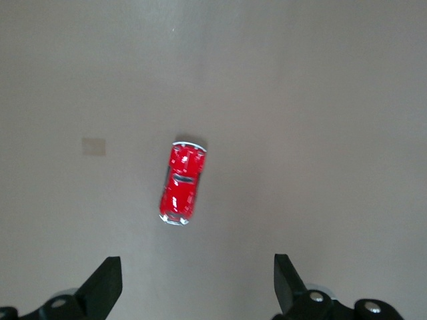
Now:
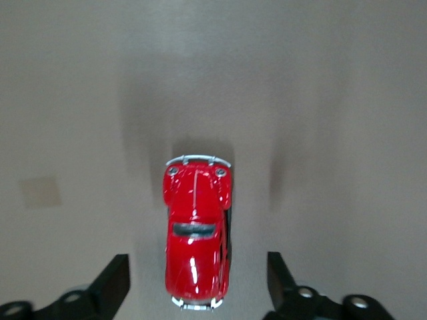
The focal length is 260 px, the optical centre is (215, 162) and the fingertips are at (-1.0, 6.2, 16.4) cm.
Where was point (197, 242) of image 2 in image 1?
[183, 185]
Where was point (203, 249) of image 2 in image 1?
[185, 189]
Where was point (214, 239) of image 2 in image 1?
[191, 185]
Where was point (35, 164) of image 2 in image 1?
[94, 130]
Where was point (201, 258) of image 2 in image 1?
[185, 192]
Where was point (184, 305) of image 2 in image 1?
[167, 221]
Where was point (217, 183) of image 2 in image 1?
[198, 159]
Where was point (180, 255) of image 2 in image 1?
[173, 191]
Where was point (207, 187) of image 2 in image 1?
[192, 160]
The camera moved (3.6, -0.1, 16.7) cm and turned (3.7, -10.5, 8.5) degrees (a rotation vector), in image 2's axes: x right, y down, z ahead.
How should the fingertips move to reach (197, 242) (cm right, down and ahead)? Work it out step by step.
Same point in image 1: (183, 185)
Lens distortion: small
Without the rotation = (183, 185) rotated by (-3.7, 10.5, -8.5) degrees = (236, 203)
Parallax in x = 236 - 197 = 39 px
Pixels from centre = 236 - 215 = 21 px
Depth = (focal length * move right - pixels from centre * move ahead) / parallax = (260 * 3.6 - 21 * 16.7) / 39 = (936 - 350.7) / 39 = 585.3 / 39 = 15.0 cm
Right of the camera = (x - centre x) * depth / focal length = (197 - 215) * 15.0 / 260 = -1.0 cm
Down from the camera = (y - centre y) * depth / focal length = (242 - 162) * 15.0 / 260 = 4.6 cm
Offset = (right, down, depth) - fingertips = (-1.0, 4.6, 15.0) - (-1.0, 6.2, 16.4) = (0.0, -1.6, -1.4) cm
Is that point where the fingertips would close? maybe
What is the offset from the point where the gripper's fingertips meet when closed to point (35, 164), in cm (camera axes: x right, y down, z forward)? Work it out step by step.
Same point in image 1: (94, 130)
Lens distortion: small
Without the rotation = (94, 130) rotated by (-3.7, 10.5, -8.5) degrees = (146, 162)
Parallax in x = 146 - 35 = 111 px
Pixels from centre = 146 - 215 = -69 px
Depth = (focal length * move right - pixels from centre * move ahead) / parallax = (260 * 3.6 - (-69) * 16.7) / 111 = (936 - (-1152.3)) / 111 = 2088.3 / 111 = 18.8 cm
Right of the camera ≈ -13.2 cm
Down from the camera ≈ 0.1 cm
Offset = (right, down, depth) - fingertips = (-13.2, 0.1, 18.8) - (-1.0, 6.2, 16.4) = (-12.2, -6.1, 2.4) cm
Is that point where the fingertips would close? no
